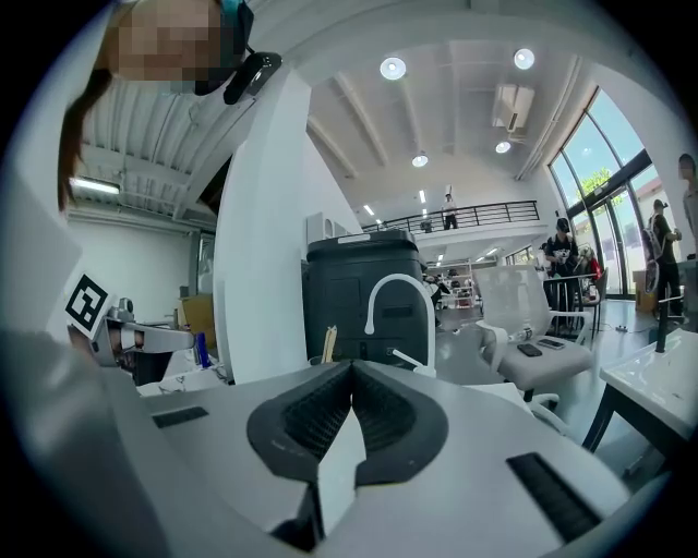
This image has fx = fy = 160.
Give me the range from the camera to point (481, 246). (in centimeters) Its depth is about 469.6 centimeters.
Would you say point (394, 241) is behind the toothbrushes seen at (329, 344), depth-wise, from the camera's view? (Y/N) Y
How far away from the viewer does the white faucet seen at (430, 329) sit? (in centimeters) The white faucet seen at (430, 329) sits about 34.8 centimeters away.
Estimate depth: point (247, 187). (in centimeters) It's roughly 53.2 centimeters from the lens.
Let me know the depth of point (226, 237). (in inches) Around 46.3 inches.
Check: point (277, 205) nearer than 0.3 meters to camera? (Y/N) N
